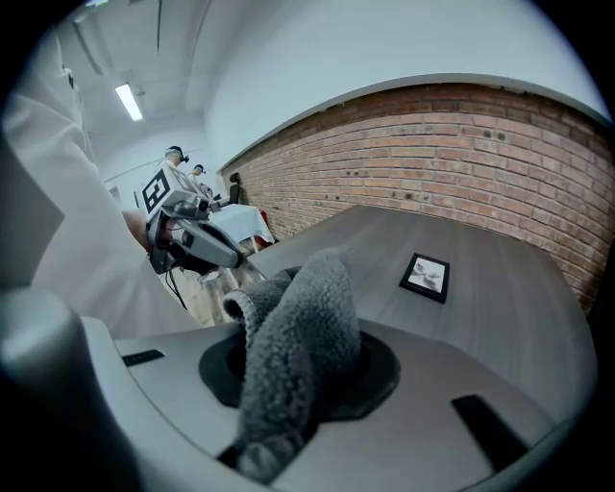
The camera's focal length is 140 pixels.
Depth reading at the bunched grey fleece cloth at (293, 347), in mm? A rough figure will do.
56 millimetres
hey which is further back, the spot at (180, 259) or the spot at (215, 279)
the spot at (215, 279)
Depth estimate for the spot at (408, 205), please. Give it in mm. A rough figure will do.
728 millimetres
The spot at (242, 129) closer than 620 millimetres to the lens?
nope
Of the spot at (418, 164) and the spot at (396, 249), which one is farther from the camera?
the spot at (418, 164)
